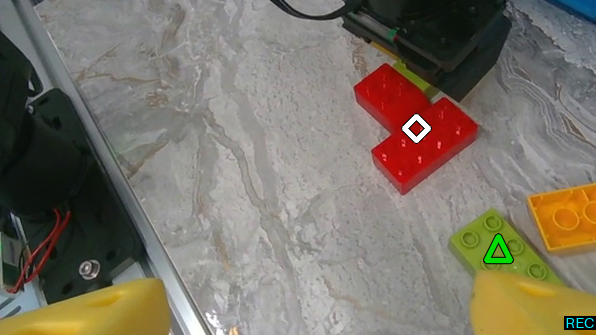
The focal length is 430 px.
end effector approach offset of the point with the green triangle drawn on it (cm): 11.4
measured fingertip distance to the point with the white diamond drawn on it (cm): 20.1
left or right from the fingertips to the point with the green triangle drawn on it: right
